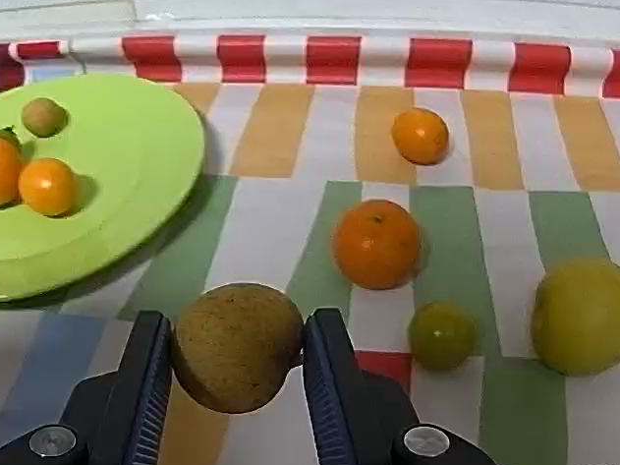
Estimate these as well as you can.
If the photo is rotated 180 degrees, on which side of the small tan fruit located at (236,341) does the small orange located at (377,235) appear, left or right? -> left
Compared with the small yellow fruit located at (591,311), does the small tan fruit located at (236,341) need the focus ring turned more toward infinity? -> no
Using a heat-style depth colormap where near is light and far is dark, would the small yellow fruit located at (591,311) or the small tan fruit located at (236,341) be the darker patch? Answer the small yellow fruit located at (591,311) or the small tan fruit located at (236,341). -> the small yellow fruit
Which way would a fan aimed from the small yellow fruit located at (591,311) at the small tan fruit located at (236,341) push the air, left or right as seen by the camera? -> left
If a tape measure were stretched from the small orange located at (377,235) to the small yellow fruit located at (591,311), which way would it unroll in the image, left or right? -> right
